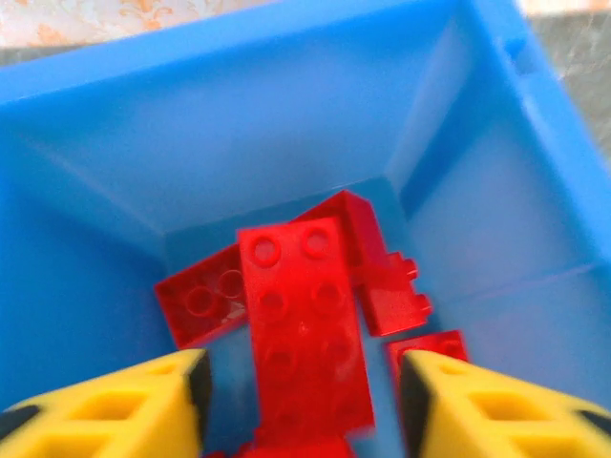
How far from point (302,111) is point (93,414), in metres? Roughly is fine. 0.11
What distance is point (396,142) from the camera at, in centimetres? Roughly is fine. 17
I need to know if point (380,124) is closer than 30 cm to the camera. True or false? True.
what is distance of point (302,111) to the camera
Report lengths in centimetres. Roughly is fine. 13
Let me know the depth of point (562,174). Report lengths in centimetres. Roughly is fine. 9
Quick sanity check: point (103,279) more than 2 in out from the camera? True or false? True.
